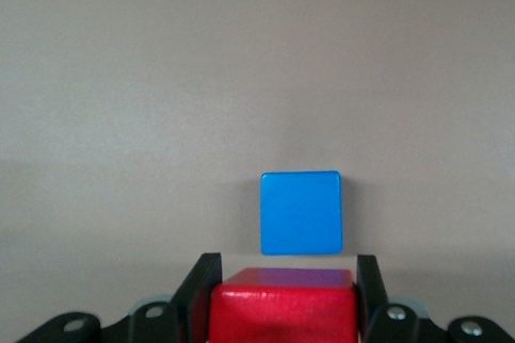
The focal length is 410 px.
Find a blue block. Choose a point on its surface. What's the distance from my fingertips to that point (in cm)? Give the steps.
Where the fingertips would meet: pixel (291, 278), depth ≈ 16.4 cm
Blue block: pixel (301, 212), depth ≈ 24.7 cm
Forward = object depth - fingertip depth = 24.7 - 16.4 = 8.3 cm
Right of the fingertips ≈ 0.0 cm
Down from the fingertips ≈ -1.0 cm
Distance = √(forward² + right² + down²) = √(8.3² + 0.0² + (-1.0)²) = 8.4 cm
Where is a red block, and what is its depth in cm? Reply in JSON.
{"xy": [282, 327], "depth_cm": 13.7}
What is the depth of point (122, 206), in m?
0.30
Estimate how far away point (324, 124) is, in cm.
30.7
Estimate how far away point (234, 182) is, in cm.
30.3
